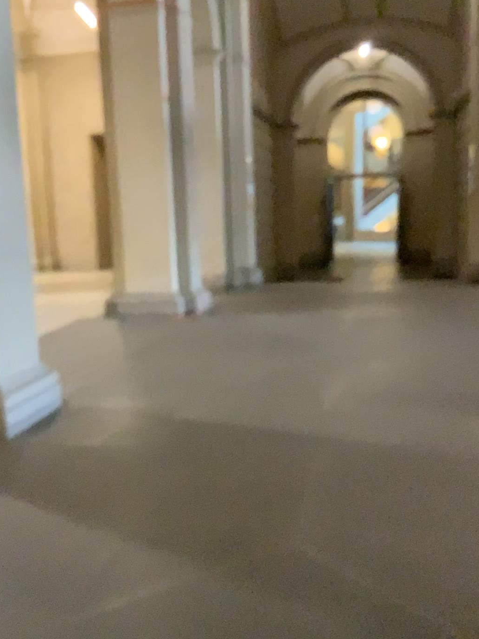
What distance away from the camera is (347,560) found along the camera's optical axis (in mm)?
2452

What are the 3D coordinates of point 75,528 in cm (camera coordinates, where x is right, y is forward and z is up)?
(-60, 275, -77)

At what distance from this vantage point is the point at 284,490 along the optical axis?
10.0 feet

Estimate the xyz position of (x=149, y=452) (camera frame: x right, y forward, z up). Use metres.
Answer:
(-0.43, 3.57, -0.63)

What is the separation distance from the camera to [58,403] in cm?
443

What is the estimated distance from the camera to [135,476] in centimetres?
326

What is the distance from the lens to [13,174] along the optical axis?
409 cm

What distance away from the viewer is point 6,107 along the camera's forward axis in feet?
13.2

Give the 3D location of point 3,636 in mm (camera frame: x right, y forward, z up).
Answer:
(-652, 2045, -875)

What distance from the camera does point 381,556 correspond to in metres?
2.47

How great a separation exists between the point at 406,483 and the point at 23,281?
2.32 meters

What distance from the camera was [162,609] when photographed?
2174 mm

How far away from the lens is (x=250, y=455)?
11.4 ft

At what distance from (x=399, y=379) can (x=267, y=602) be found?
2798mm
